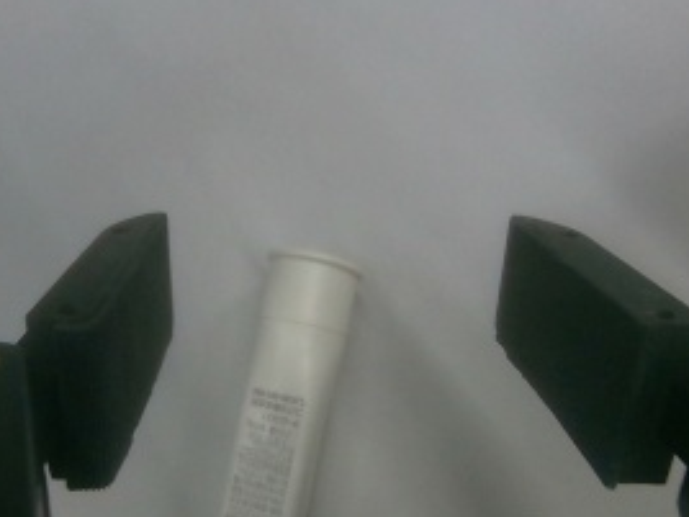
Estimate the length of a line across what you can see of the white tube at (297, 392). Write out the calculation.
Actual size ~ 1.9 cm
Edge pixels: (251, 383), (329, 399)
Size in the image = sqrt((329 - 251)**2 + (399 - 383)**2) = 80 px
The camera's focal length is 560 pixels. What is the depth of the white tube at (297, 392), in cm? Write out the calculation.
Distance from the camera = focal length * actual size / size in the image = 560 * 1.9 / 80 = 13.3 cm
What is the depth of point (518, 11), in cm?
18.8
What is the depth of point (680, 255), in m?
0.151
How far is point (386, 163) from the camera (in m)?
0.176
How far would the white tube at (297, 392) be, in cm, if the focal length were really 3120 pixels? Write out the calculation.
Distance from the camera = focal length * actual size / size in the image = 3120 * 1.9 / 80 = 74.1 cm
